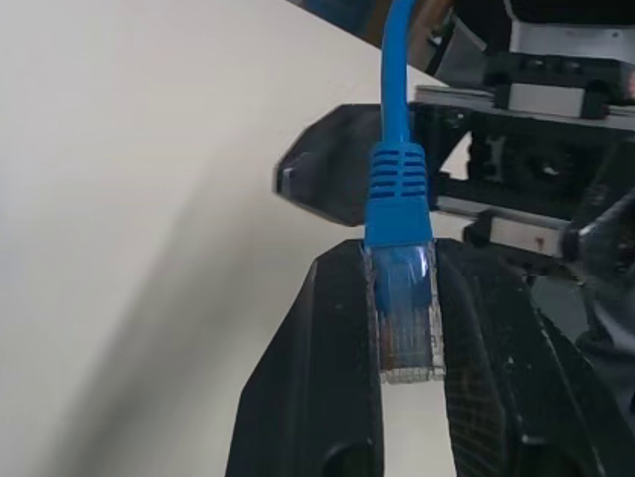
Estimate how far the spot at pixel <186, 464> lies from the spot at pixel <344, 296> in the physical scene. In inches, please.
approx 5.9 in

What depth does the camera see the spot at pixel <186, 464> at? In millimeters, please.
Roughly 204 mm from the viewpoint.

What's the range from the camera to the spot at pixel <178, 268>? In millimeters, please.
The depth is 264 mm.

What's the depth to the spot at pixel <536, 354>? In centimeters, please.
I'd estimate 6.8 cm.

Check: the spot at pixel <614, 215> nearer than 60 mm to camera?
no

